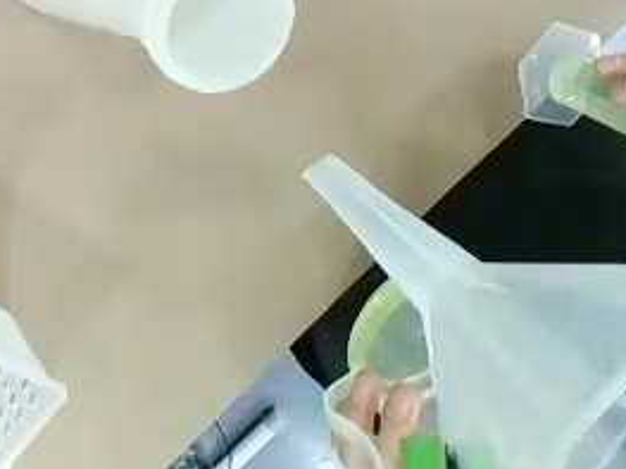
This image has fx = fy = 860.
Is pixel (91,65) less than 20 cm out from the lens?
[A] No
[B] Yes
[A] No
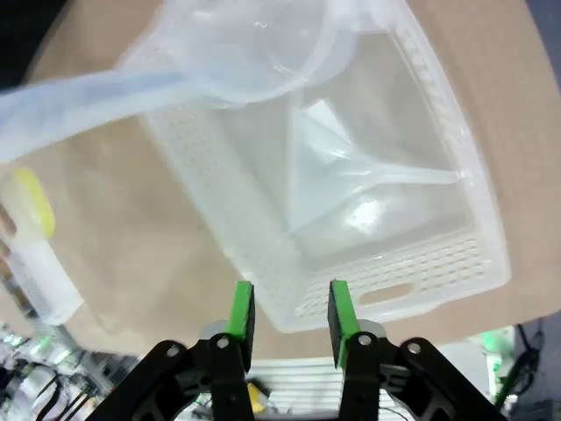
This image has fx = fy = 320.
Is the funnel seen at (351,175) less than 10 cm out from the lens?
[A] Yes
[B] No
[B] No
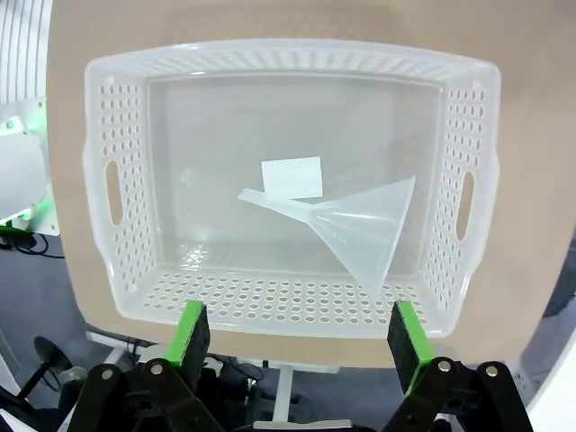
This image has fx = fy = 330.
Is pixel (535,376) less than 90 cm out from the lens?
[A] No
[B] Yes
[B] Yes
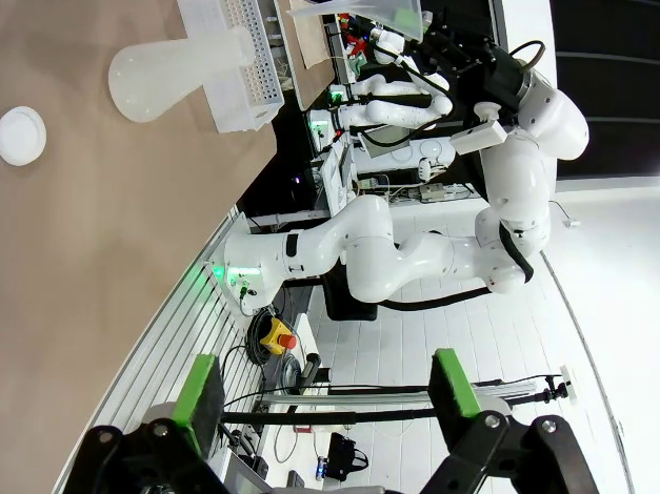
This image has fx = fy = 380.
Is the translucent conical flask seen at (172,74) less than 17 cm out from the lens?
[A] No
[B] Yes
[A] No
